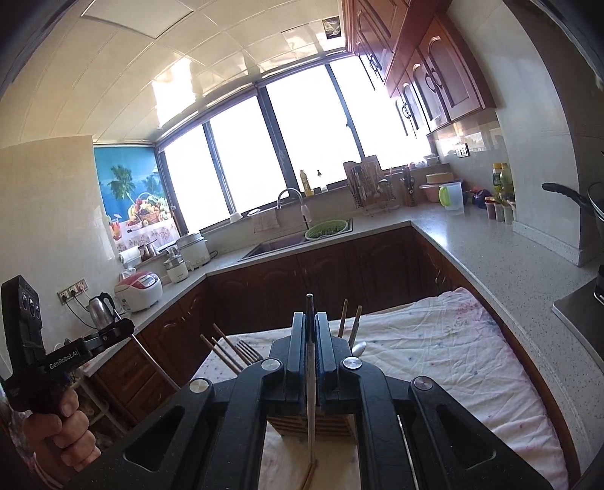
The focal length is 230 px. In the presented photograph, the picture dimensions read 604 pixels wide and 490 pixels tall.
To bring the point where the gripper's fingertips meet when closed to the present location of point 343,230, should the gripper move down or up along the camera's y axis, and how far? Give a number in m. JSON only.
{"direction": "up", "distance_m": 0.219}

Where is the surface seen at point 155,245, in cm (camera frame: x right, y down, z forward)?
(-144.0, -13.0, 187.2)

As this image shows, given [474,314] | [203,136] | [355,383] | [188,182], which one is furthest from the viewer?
[188,182]

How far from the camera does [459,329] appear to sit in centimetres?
41.9

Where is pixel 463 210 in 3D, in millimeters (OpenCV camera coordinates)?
(824, -258, 1011)

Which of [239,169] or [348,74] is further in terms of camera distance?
[239,169]

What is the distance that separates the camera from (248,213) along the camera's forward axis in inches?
83.62

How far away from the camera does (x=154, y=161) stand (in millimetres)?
2001

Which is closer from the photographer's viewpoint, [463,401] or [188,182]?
[463,401]

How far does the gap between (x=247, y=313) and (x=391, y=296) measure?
1017 millimetres

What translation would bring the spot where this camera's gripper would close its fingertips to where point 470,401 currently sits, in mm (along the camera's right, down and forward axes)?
(266, 196, 124)

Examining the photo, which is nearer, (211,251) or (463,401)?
(463,401)

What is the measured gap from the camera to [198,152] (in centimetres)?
205.1

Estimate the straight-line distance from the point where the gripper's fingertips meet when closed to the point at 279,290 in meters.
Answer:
1.413

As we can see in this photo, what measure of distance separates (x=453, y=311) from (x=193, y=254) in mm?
1917

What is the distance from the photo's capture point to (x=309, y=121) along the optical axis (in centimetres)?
179.8

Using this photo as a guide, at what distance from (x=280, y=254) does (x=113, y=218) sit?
1.513 meters

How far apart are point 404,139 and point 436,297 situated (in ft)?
5.105

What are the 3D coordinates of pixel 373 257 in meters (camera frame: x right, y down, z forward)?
(0.392, -0.009, 1.327)

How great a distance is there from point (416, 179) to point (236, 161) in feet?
5.322

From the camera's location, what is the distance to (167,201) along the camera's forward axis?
2174mm

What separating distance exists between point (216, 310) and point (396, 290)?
1267mm

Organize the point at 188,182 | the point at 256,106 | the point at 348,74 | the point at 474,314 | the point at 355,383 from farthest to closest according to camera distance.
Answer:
the point at 188,182, the point at 256,106, the point at 348,74, the point at 474,314, the point at 355,383

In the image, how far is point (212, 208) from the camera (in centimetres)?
222.8

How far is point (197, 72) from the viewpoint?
3.948ft

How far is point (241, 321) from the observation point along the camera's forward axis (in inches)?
66.11

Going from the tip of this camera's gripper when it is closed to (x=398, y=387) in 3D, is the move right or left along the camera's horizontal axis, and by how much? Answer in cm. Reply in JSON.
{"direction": "right", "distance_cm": 3.0}
